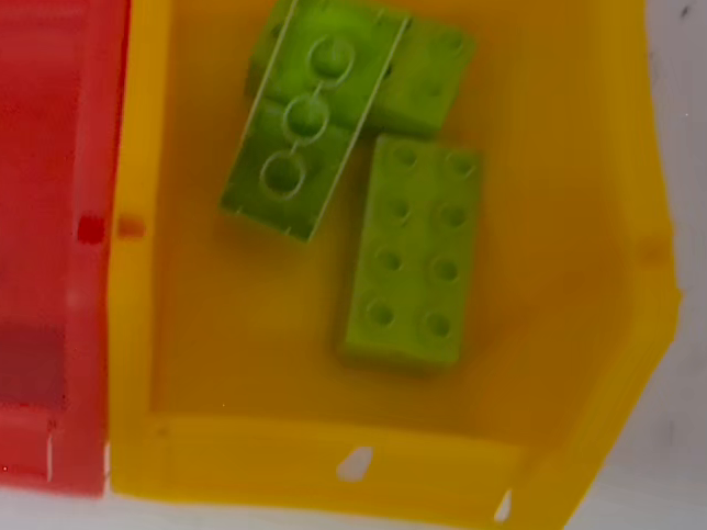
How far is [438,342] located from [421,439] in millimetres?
37

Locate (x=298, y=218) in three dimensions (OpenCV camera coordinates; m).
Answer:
(-0.018, -0.013, 0.243)

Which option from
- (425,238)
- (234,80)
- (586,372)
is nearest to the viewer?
(586,372)

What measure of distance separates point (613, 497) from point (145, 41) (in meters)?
0.187

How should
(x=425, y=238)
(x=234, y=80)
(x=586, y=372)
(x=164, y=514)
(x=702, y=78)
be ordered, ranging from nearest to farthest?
(x=586, y=372) < (x=164, y=514) < (x=425, y=238) < (x=234, y=80) < (x=702, y=78)

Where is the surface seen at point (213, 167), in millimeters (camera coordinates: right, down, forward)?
(-48, -32, 263)

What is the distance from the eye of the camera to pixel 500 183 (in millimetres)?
254

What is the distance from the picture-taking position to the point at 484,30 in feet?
0.913

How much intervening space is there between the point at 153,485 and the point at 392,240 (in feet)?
0.329

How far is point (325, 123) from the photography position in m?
0.240

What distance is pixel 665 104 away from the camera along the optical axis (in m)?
0.307

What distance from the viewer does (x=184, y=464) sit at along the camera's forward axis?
194 millimetres

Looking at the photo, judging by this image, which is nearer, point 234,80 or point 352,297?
point 352,297

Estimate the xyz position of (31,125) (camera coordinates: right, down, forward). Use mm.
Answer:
(-112, -49, 255)

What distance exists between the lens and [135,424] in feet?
0.603

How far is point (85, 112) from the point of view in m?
0.180

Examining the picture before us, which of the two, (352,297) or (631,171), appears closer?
(631,171)

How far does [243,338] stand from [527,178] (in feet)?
0.290

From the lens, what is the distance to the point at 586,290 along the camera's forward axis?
0.208 meters

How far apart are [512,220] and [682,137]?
84 millimetres

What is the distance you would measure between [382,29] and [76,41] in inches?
4.18

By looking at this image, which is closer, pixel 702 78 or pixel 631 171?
pixel 631 171

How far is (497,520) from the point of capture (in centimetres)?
21.8
